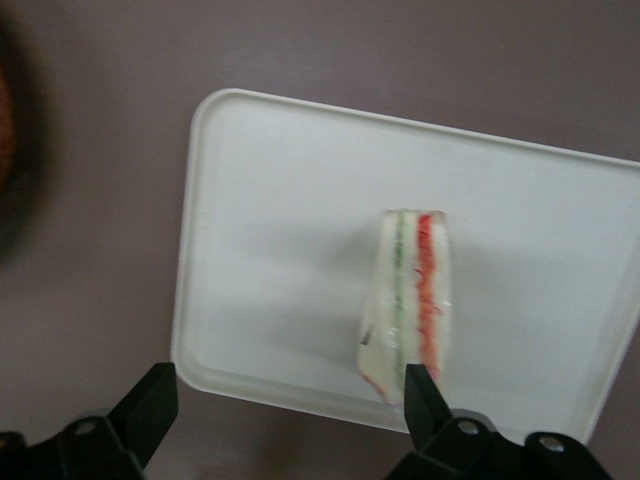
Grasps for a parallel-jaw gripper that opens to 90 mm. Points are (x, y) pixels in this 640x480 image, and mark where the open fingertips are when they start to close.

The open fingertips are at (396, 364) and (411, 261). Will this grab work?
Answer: No

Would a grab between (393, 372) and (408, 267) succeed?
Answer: No

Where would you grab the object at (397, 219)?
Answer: [[354, 300], [456, 319]]

